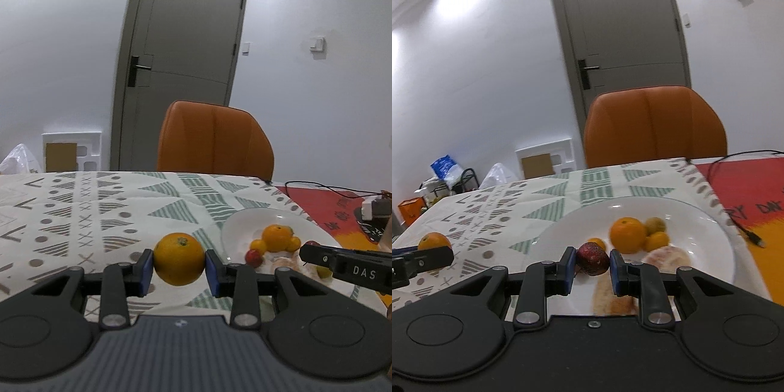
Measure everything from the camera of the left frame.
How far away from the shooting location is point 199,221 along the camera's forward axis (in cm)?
35.5

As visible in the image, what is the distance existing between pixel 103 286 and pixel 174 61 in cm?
169.3

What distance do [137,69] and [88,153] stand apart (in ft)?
2.34

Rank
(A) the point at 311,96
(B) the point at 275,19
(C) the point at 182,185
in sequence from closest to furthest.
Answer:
(C) the point at 182,185
(A) the point at 311,96
(B) the point at 275,19

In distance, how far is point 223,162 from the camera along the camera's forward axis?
84.5cm

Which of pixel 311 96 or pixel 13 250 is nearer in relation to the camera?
pixel 13 250

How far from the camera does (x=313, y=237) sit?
13.06 inches

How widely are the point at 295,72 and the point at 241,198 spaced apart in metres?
1.00

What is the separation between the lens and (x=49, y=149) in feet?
4.41

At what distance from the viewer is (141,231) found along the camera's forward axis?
0.30m

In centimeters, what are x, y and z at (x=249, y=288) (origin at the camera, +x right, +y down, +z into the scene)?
(2.1, 3.6, 8.0)

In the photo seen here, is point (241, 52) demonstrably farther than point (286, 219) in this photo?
Yes

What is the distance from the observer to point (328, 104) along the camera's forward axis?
861 mm

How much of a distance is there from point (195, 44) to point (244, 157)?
1142 millimetres

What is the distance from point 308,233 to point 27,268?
40.6 centimetres

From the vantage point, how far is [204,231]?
0.34 meters

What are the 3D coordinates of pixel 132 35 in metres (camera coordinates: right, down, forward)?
(-0.418, -1.129, 1.231)

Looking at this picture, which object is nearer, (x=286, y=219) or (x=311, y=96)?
(x=286, y=219)

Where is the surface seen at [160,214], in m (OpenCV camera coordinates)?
(-0.056, 0.029, 0.354)

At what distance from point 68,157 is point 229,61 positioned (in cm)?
144.0

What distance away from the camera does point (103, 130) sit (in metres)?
1.50

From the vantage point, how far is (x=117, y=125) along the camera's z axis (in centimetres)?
151.1

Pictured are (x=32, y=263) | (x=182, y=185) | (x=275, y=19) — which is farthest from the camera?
(x=275, y=19)
